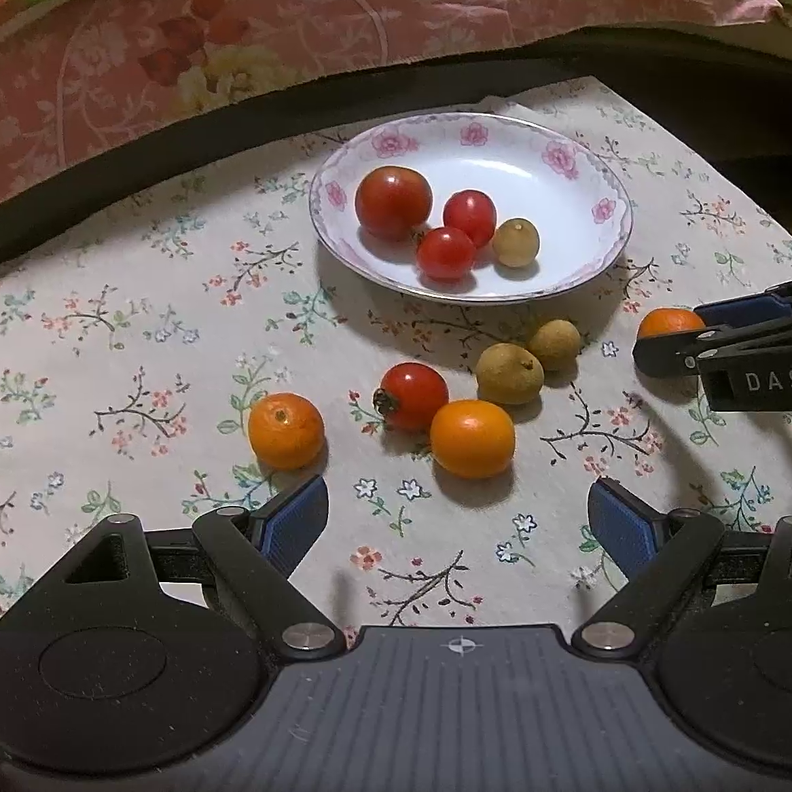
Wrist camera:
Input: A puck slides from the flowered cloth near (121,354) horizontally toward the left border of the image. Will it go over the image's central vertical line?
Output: no
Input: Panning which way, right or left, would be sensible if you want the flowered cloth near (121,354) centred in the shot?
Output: left
